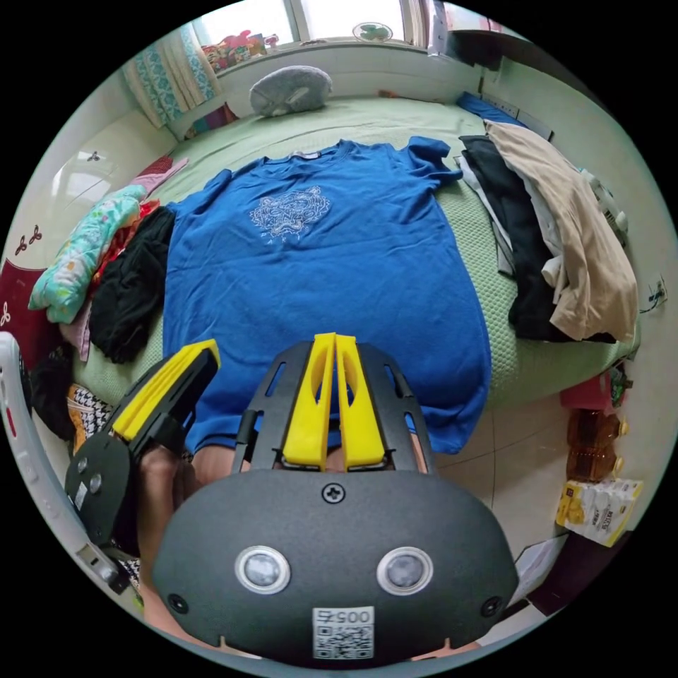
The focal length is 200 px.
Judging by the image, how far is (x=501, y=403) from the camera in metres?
0.192

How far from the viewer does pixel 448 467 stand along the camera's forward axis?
1.682 feet

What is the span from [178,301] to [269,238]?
0.164 meters

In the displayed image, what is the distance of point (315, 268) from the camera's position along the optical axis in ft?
0.719

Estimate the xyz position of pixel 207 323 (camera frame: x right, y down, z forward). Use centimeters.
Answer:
(-17.2, -2.5, 22.0)

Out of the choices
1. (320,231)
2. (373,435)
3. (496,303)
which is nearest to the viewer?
(373,435)

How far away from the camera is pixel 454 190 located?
226 millimetres

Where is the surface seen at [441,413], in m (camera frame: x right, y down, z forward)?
(0.111, 0.078, 0.191)

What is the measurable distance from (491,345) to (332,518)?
218mm

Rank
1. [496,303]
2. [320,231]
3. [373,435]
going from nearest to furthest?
[373,435] < [496,303] < [320,231]

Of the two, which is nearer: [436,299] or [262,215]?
[436,299]

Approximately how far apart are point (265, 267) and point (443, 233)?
9.02 inches

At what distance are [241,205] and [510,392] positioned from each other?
0.478 meters

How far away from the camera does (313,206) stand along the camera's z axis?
245 millimetres

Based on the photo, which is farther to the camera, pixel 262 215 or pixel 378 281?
pixel 262 215

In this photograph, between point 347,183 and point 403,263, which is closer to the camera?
point 403,263

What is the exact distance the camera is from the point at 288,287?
0.215 metres

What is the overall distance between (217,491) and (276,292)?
8.10 inches

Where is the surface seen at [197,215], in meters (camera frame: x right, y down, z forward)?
(-0.253, -0.222, 0.247)

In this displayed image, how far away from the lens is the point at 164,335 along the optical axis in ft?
0.727

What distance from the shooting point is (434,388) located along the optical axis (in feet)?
0.607

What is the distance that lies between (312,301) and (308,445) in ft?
0.551

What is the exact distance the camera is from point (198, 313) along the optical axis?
0.222 meters
